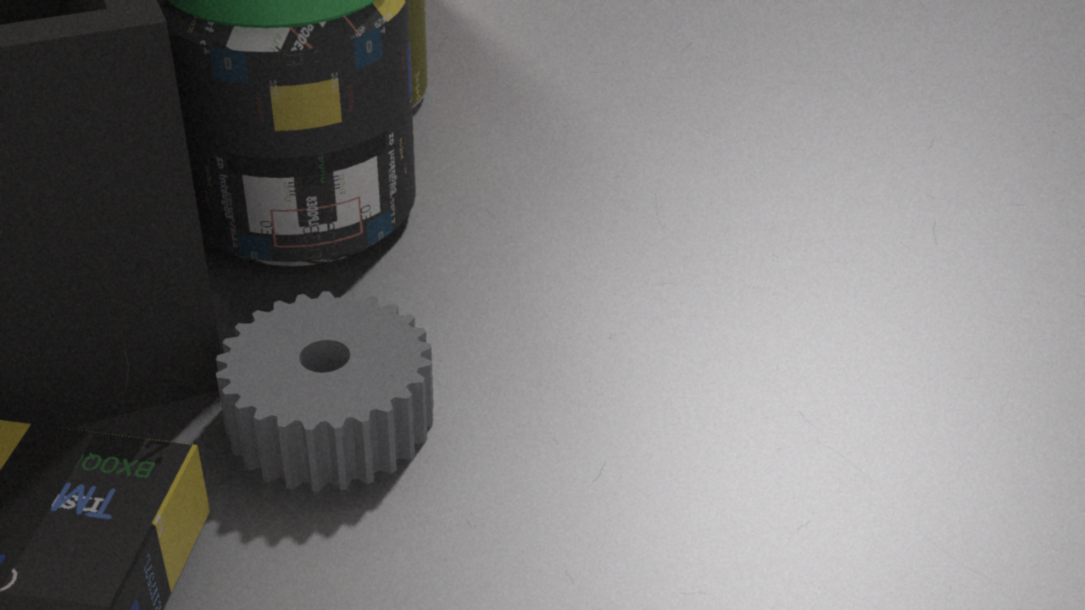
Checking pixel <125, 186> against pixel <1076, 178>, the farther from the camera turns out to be pixel <1076, 178>.
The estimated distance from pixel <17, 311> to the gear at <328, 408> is nine centimetres.
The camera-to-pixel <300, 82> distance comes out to forty centimetres.
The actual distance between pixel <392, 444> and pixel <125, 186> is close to ten centimetres.
